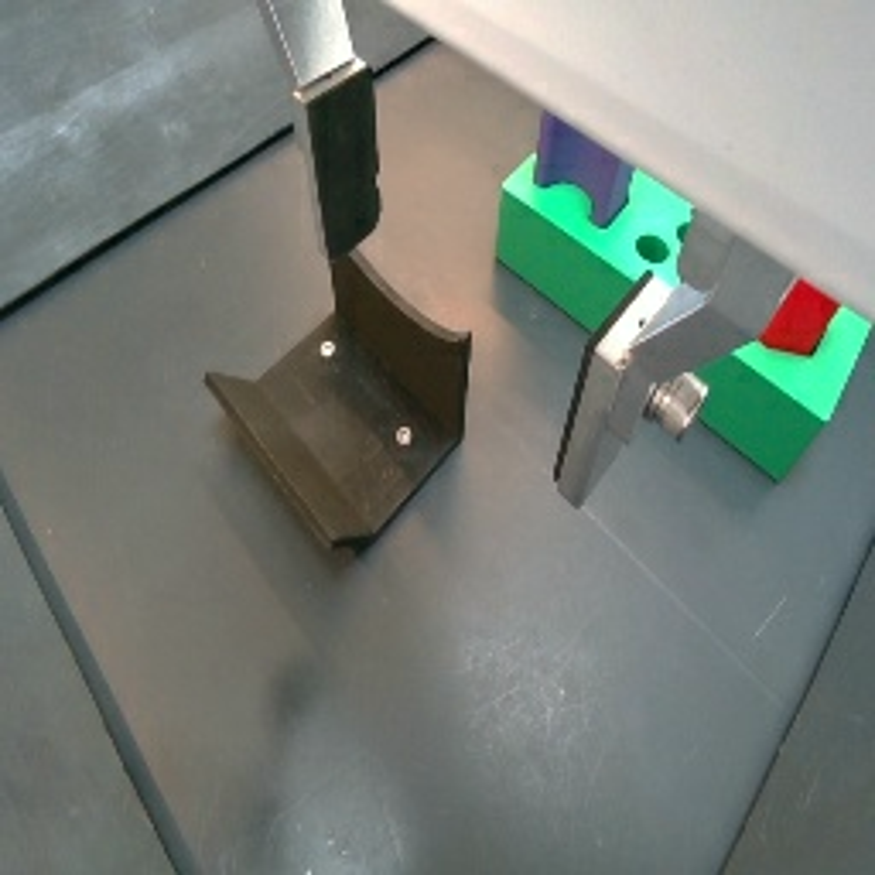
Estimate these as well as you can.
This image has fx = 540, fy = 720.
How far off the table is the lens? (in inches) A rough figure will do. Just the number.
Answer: 11
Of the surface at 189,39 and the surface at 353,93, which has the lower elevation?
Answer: surface at 189,39
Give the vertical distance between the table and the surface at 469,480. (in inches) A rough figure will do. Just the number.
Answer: 0
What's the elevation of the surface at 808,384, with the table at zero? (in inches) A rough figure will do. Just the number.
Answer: 2
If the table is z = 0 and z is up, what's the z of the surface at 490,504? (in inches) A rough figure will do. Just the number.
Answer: 0
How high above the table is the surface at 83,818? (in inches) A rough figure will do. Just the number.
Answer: 1
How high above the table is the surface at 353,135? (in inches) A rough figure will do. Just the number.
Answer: 8
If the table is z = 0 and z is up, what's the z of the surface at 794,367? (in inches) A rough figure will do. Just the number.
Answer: 2
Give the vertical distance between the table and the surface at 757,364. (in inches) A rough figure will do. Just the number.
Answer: 2
